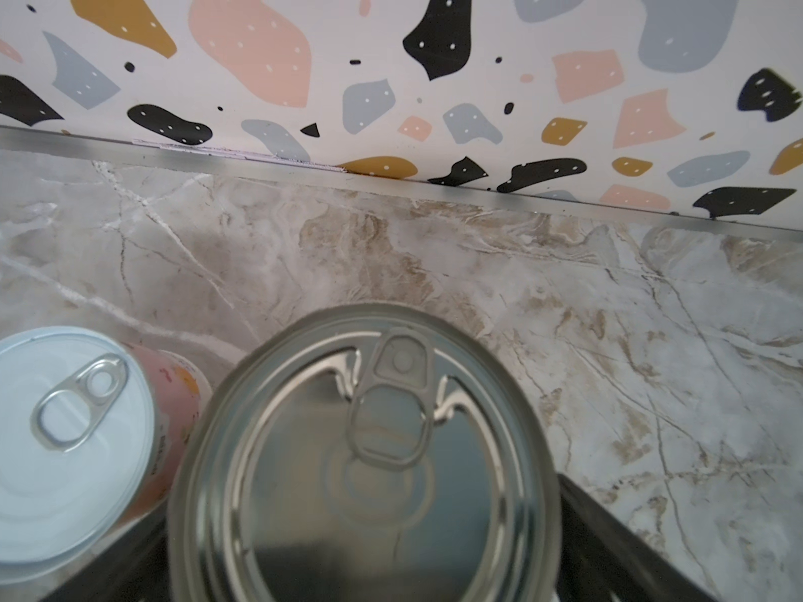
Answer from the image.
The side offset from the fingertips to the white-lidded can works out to 4.5 in to the left.
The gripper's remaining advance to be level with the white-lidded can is 0.9 in.
